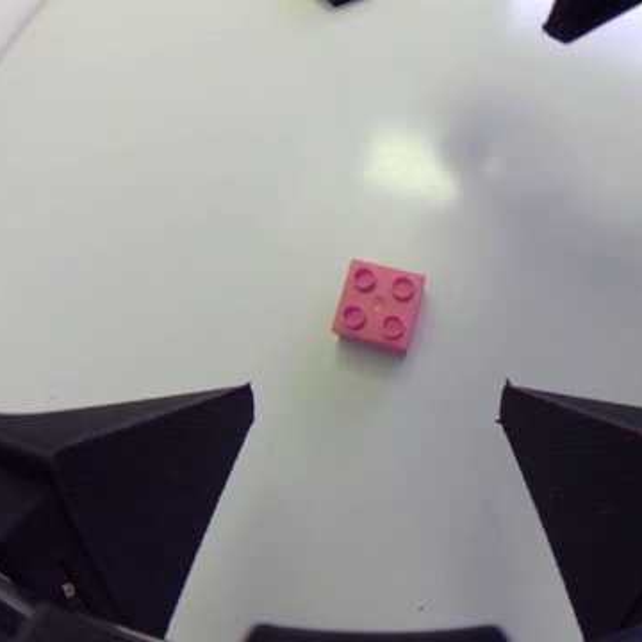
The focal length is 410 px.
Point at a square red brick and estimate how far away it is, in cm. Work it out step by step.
Pixel: (378, 307)
Endpoints: (368, 345), (388, 265)
Size in pixels = √((388 - 368)² + (345 - 265)²) = 82 px
Actual size ≈ 3.3 cm
Depth = focal length · actual size / size in pixels = 410 · 3.3 / 82 = 16.5 cm
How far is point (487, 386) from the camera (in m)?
0.17
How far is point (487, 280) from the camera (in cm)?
17.9
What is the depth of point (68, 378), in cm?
18.5
